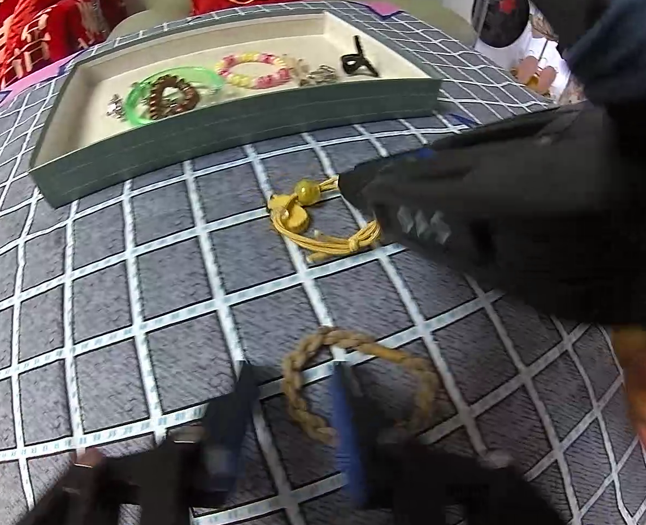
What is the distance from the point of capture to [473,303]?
0.152m

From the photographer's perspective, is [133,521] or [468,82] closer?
[133,521]

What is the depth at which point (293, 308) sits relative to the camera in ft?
0.467

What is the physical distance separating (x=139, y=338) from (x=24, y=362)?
7.0 cm

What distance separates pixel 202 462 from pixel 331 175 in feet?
0.525

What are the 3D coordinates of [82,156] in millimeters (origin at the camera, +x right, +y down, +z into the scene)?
(-134, -64, 149)

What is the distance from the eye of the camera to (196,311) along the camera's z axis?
137 mm

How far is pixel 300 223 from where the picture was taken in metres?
0.161

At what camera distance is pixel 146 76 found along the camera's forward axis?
0.862 feet

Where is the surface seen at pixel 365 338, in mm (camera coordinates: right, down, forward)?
(18, 31, 134)

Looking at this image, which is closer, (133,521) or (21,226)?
(133,521)

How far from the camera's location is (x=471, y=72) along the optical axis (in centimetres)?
33.5

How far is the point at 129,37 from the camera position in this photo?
0.367 m

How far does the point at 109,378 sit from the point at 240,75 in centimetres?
23.5

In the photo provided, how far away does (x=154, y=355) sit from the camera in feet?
0.406

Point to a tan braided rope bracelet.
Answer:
(359, 380)

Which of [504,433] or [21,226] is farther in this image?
[21,226]

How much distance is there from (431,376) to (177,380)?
10.4 centimetres
